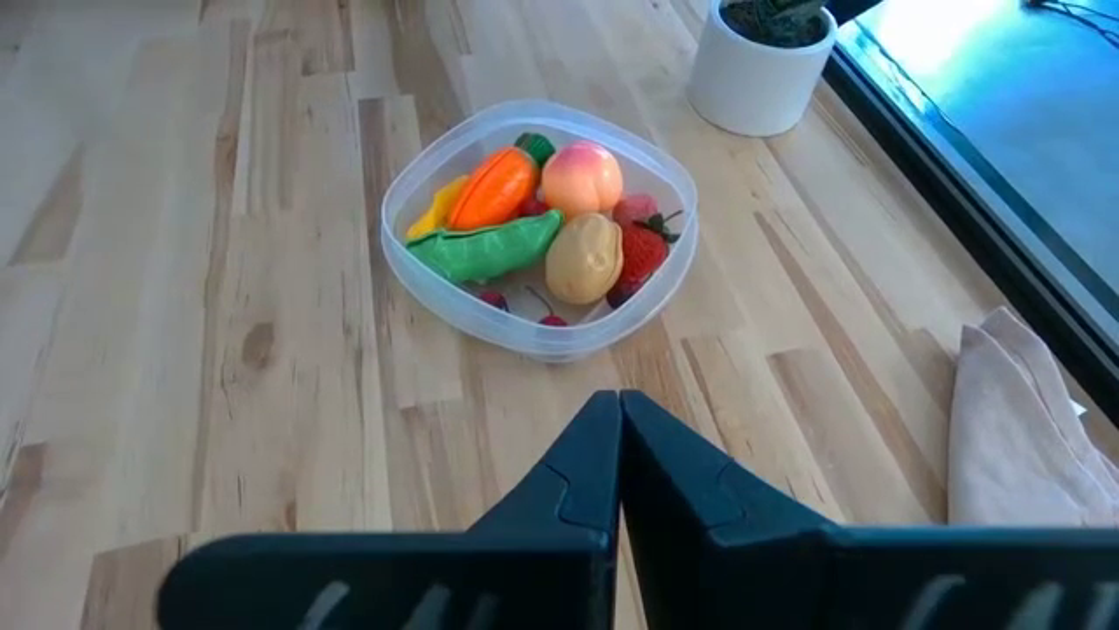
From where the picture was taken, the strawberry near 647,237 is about 14 in away.
